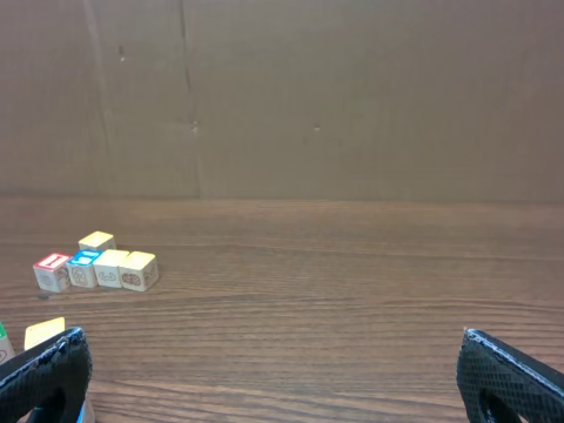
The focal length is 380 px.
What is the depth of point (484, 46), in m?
0.516
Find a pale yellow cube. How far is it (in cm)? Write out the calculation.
Pixel: (99, 241)
Endpoints: (80, 241), (114, 241)
Size in the image = 114 - 80 = 34 px
Real size ~ 3.9 cm
Distance = focal length * real size / size in the image = 380 * 3.9 / 34 = 43.6 cm
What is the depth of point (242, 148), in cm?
60.9
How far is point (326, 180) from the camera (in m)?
0.619
